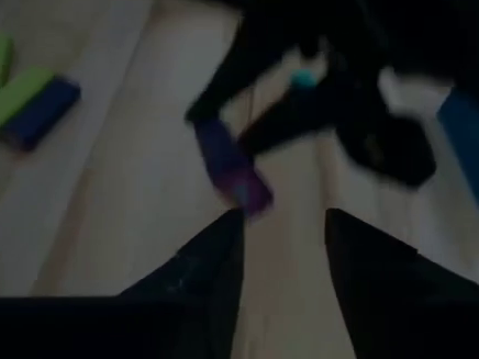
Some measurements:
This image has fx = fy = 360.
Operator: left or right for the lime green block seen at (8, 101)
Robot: left
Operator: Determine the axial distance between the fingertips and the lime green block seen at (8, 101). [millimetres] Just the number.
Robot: 184
